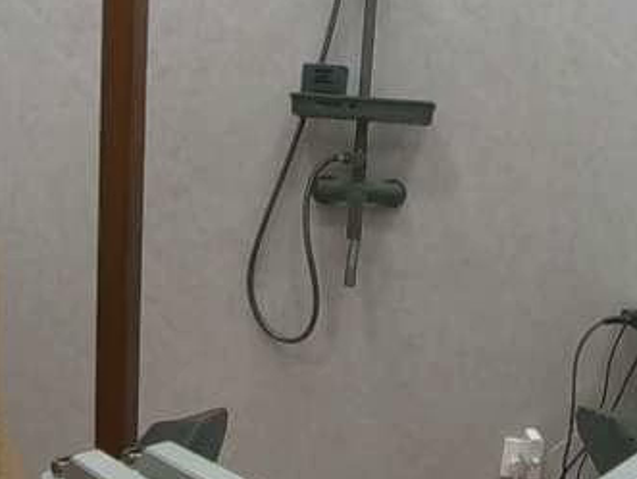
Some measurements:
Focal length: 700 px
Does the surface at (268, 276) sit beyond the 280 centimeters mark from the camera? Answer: No
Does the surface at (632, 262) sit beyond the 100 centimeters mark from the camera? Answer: Yes
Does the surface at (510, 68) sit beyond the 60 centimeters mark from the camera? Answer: Yes
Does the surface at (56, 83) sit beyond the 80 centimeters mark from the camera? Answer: Yes
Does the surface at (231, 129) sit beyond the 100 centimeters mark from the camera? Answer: Yes
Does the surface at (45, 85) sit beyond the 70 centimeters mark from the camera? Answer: Yes
